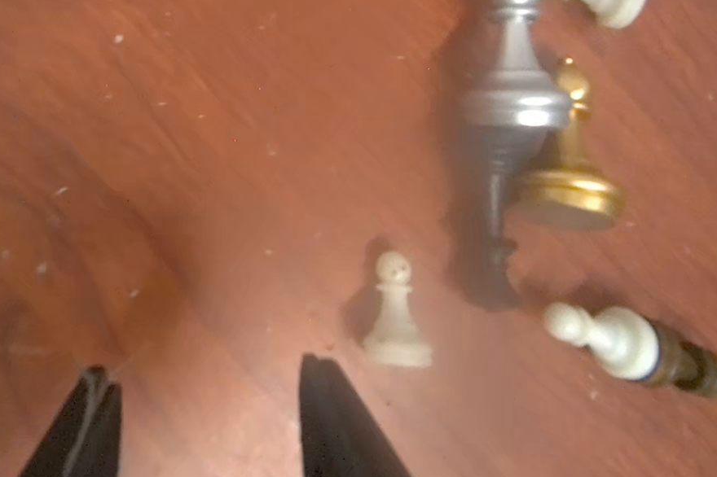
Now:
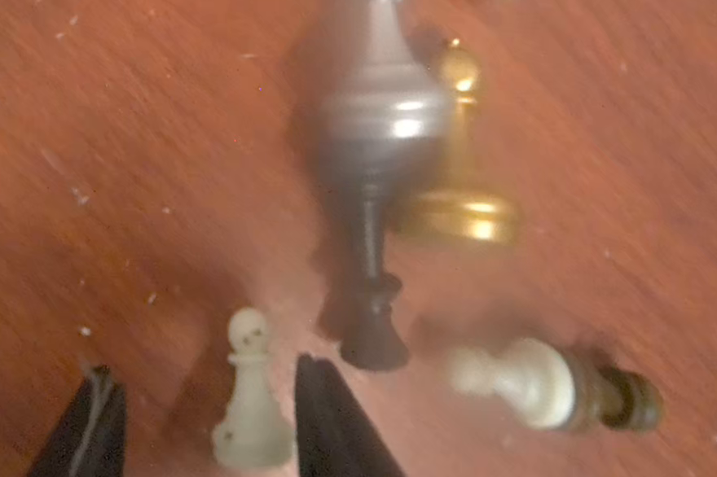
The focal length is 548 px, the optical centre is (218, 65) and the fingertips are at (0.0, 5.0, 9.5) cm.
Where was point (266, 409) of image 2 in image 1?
[402, 331]
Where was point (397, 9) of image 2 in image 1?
[528, 28]
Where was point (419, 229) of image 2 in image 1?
[536, 200]
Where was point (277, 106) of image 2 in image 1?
[420, 98]
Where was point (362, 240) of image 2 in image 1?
[487, 205]
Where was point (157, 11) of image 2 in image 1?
[333, 16]
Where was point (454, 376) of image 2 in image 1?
[555, 325]
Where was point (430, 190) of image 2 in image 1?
[547, 170]
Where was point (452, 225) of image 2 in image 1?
[566, 198]
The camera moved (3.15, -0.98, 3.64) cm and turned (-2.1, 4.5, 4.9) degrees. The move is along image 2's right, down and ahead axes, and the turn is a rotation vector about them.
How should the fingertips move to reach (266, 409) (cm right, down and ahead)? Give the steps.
Same point in image 1: (402, 331)
Lens distortion: small
Without the rotation = (402, 331) rotated by (2.1, -4.5, -4.9) degrees = (373, 287)
Parallax in y = 287 - 409 = -122 px
Pixels from centre = 287 - 65 = 222 px
Depth = (focal length * move down - pixels from centre * move ahead) / parallax = (548 * (-0.98) - 222 * 3.64) / (-122) = (-537.04 - 808.08) / (-122) = -1345.12 / (-122) = 11.0 cm
Right of the camera ≈ 1.0 cm
Down from the camera ≈ 6.5 cm
From the fingertips = (right, down, depth) - fingertips = (1.0, 6.5, 11.0) - (0.0, 5.0, 9.5) = (1.0, 1.5, 1.5) cm
Between the fingers? no
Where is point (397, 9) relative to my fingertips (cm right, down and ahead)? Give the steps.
Same point in image 1: (528, 28)
Lens distortion: small
Without the rotation = (528, 28) rotated by (2.1, -4.5, -4.9) degrees = (470, -14)
Parallax in x = 470 - 397 = 73 px
Pixels from centre = 470 - 218 = 252 px
Depth = (focal length * move right - pixels from centre * move ahead) / parallax = (548 * 3.15 - 252 * 3.64) / 73 = (1726.2 - 917.28) / 73 = 808.92 / 73 = 11.1 cm
Right of the camera = (x - centre x) * depth / focal length = (397 - 218) * 11.1 / 548 = 3.6 cm
Down from the camera = (y - centre y) * depth / focal length = (9 - 65) * 11.1 / 548 = -1.1 cm
From the fingertips = (right, down, depth) - fingertips = (3.6, -1.1, 11.1) - (0.0, 5.0, 9.5) = (3.6, -6.1, 1.6) cm
Between the fingers? no
